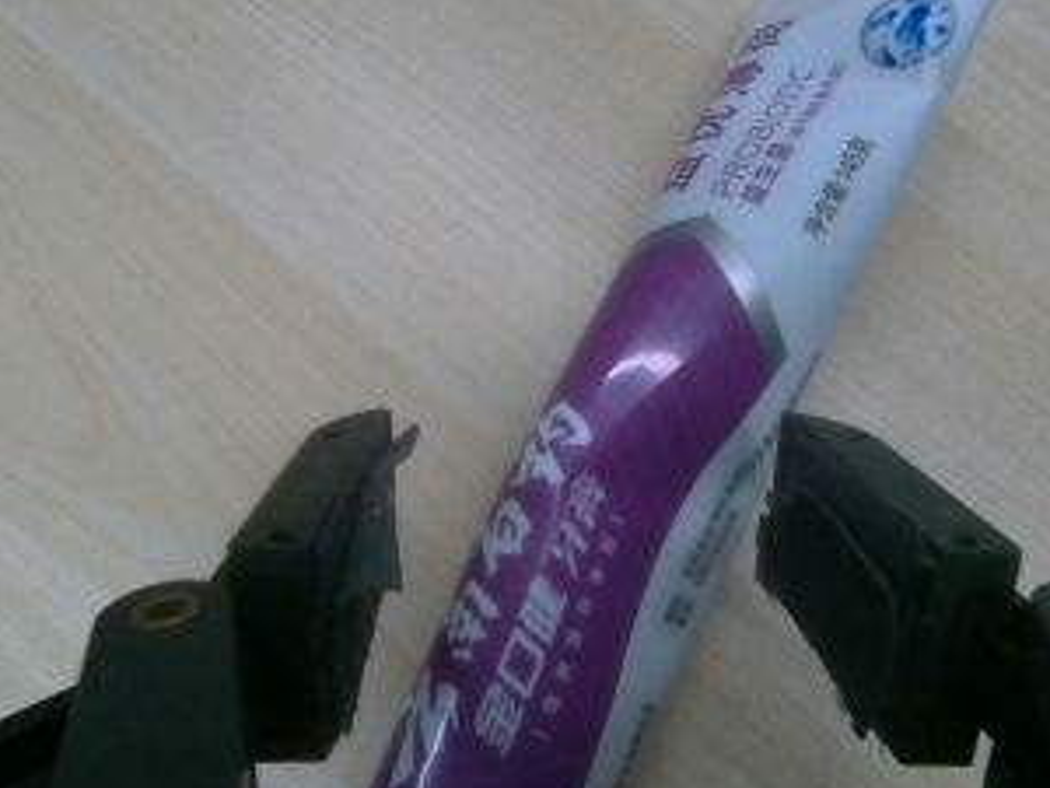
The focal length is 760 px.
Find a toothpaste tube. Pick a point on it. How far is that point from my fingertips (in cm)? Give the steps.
Where the fingertips would meet: pixel (573, 457), depth ≈ 11.2 cm
Toothpaste tube: pixel (642, 474), depth ≈ 10.4 cm
Forward = object depth - fingertip depth = 10.4 - 11.2 = -0.8 cm
Right of the fingertips ≈ 0.9 cm
Down from the fingertips ≈ 0.2 cm
Distance = sqrt(forward^2 + right^2 + down^2) = sqrt((-0.8)^2 + 0.9^2 + 0.2^2) = 1.2 cm
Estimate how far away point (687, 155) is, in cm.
11.5
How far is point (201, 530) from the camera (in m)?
0.132
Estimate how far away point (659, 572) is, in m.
0.108
